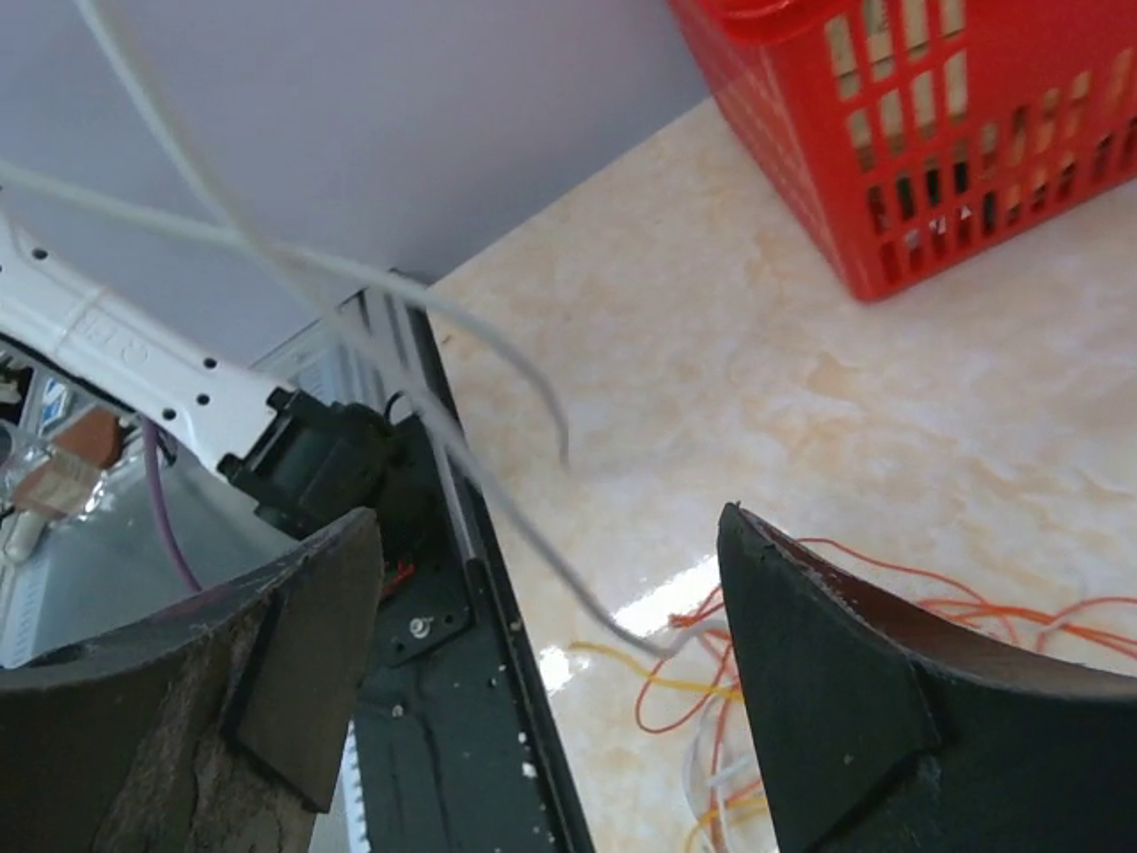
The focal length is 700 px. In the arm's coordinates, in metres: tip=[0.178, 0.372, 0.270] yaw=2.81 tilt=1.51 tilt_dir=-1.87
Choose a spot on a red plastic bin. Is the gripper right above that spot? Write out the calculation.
Red plastic bin: pixel (921, 132)
Where the gripper would land: (780, 753)
Gap right in the picture ≈ 0.137 m
Gap up in the picture ≈ 0.241 m
Picture right, in the arm's axes = (cos(yaw), sin(yaw)) = (cos(2.81), sin(2.81)) = (-0.946, 0.326)
Picture up, in the arm's axes = (-sin(yaw), cos(yaw)) = (-0.326, -0.946)
Move = gap right × picture right + gap up × picture up = 0.137 × (-0.946, 0.326) + 0.241 × (-0.326, -0.946) = (-0.208, -0.183) m
Target = tip + move = (0.178, 0.372) + (-0.208, -0.183) = (-0.030, 0.189) m
Distance to move = √((-0.208)² + (-0.183)²) = 0.277 m
Lined up (within 0.02 m)? 0.277 ≥ 0.02, so no
